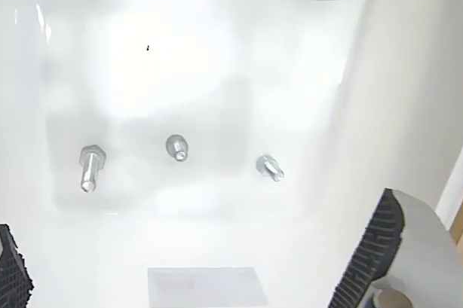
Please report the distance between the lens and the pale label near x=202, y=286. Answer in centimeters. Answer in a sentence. From the lens, the pale label near x=202, y=286 is about 18.8 cm away.
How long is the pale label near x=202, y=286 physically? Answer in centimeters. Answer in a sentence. Lengthwise, the pale label near x=202, y=286 comes in at around 6.1 cm.
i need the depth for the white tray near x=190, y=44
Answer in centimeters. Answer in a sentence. Along the camera's viewing axis, the white tray near x=190, y=44 is 19.2 cm out.
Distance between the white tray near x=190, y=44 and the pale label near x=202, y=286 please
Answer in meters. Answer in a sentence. The direct distance between the white tray near x=190, y=44 and the pale label near x=202, y=286 works out to 0.129 m.
